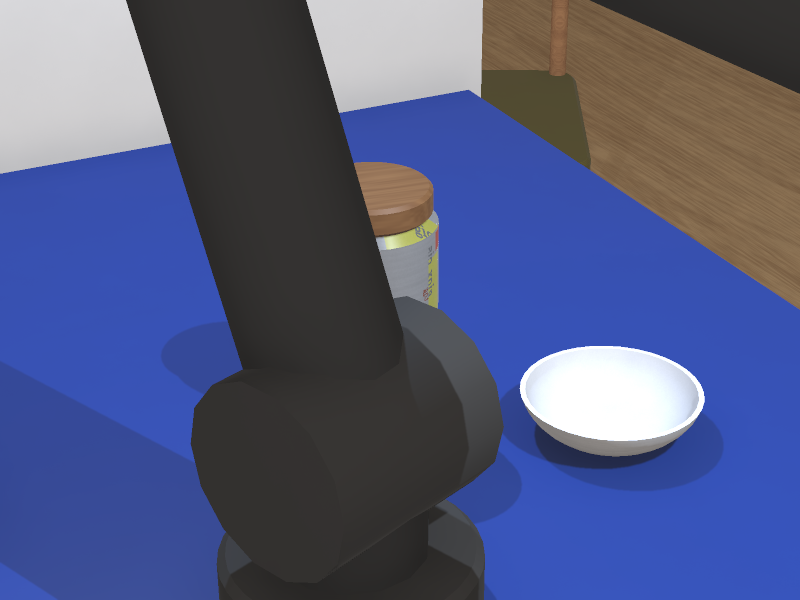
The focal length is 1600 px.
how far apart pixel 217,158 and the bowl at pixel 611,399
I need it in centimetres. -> 34.5
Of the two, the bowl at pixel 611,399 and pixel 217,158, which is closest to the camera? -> pixel 217,158
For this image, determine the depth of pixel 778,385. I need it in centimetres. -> 93.2
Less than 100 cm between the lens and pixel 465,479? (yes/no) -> Yes
